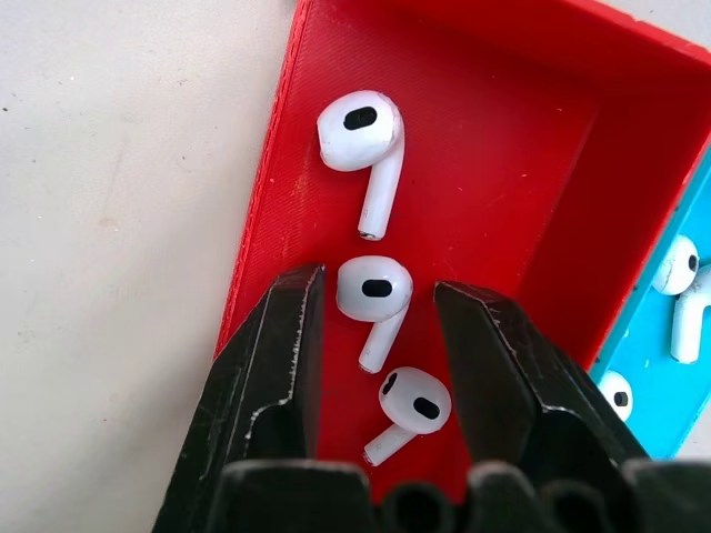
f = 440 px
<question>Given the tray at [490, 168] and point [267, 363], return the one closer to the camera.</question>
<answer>Point [267, 363], it seems.</answer>
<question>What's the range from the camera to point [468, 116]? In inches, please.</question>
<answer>3.7 inches, roughly.</answer>
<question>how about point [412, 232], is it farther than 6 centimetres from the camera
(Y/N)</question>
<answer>Y</answer>
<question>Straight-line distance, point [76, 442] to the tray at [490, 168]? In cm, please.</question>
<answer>12.1 centimetres</answer>
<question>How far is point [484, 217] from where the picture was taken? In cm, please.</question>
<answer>Approximately 10.2 centimetres.</answer>
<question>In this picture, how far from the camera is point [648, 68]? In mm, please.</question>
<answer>Close to 75 millimetres.</answer>
